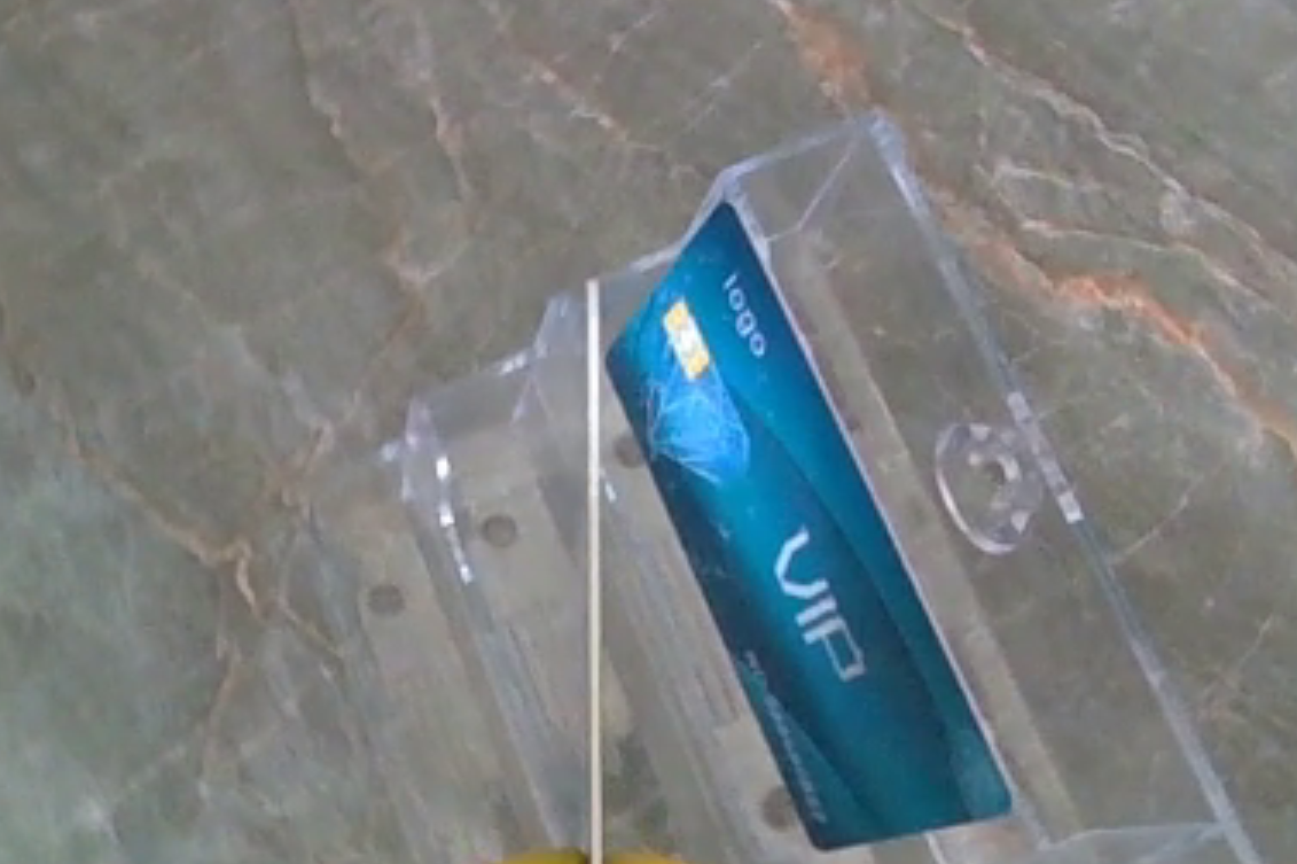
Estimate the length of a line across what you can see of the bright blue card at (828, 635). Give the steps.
Real size ~ 8.6 cm
Endpoints: (664, 272), (920, 836)
Apparent size = sqrt((920 - 664)**2 + (836 - 272)**2) = 619 px
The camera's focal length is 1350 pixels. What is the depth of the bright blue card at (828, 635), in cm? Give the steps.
Distance from the camera = focal length * real size / apparent size = 1350 * 8.6 / 619 = 18.8 cm
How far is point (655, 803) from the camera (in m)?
0.248
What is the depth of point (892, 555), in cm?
16.9
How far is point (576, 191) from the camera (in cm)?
28.3
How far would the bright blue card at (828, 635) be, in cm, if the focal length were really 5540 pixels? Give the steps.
Distance from the camera = focal length * real size / apparent size = 5540 * 8.6 / 619 = 77.0 cm
